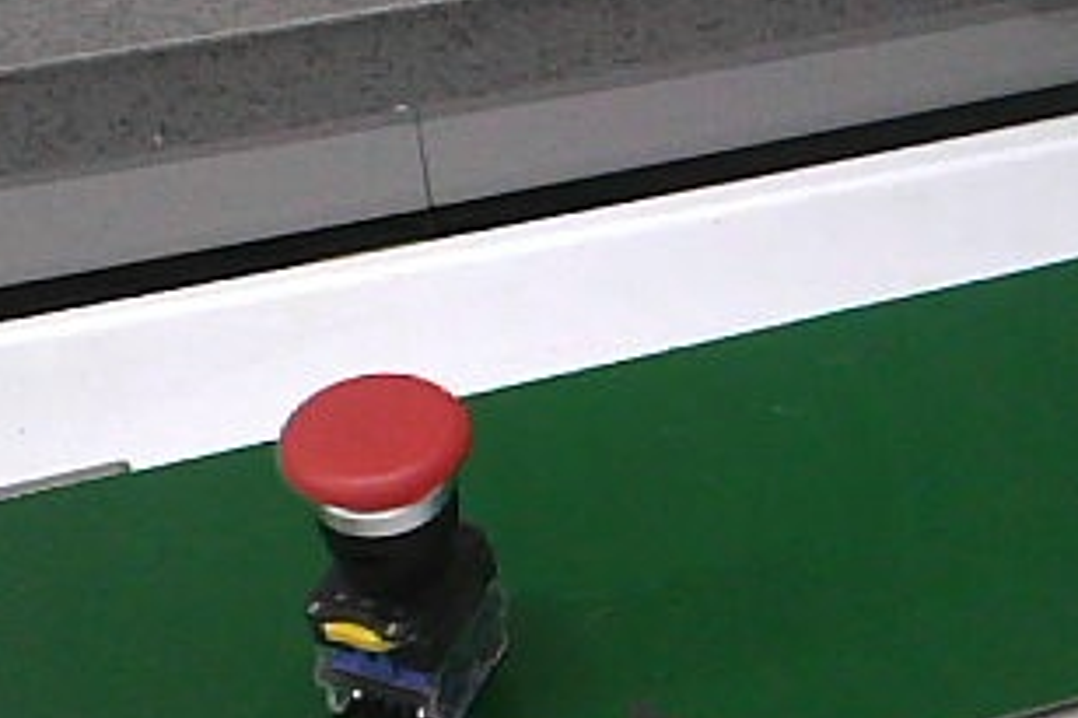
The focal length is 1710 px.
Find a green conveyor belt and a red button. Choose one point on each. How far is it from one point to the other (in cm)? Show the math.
Green conveyor belt: at (873, 530), depth ≈ 41.2 cm
Red button: at (376, 443), depth ≈ 32.4 cm
Difference across the image ≈ 10.9 cm
Depth difference = 41.2 - 32.4 = 8.8 cm
Straight-line distance = √(difference across the image² + depth difference²) = √(10.9² + 8.8²) = 14.0 cm
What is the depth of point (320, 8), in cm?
57.7
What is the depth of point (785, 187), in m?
0.652
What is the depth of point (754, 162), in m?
0.662
